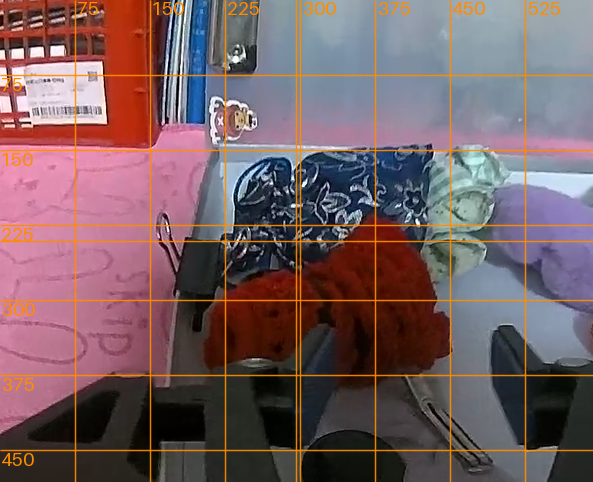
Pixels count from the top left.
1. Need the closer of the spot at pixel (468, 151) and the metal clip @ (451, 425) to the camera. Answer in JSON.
{"result": "metal clip @ (451, 425)"}
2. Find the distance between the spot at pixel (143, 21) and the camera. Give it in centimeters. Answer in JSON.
{"result_cm": 32.5}
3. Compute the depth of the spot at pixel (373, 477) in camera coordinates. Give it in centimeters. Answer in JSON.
{"result_cm": 16.7}
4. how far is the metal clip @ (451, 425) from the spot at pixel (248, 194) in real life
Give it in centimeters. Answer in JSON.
{"result_cm": 13.2}
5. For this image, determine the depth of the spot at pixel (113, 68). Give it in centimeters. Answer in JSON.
{"result_cm": 34.3}
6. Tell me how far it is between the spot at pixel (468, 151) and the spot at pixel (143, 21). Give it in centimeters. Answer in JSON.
{"result_cm": 21.0}
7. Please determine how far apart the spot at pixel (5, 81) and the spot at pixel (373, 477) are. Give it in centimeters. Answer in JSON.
{"result_cm": 33.7}
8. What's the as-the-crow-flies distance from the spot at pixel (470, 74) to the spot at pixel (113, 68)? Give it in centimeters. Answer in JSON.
{"result_cm": 23.9}
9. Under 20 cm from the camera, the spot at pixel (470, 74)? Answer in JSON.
{"result": false}
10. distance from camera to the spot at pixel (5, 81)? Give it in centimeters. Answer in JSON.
{"result_cm": 34.4}
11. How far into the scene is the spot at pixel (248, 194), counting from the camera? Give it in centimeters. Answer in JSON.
{"result_cm": 25.6}
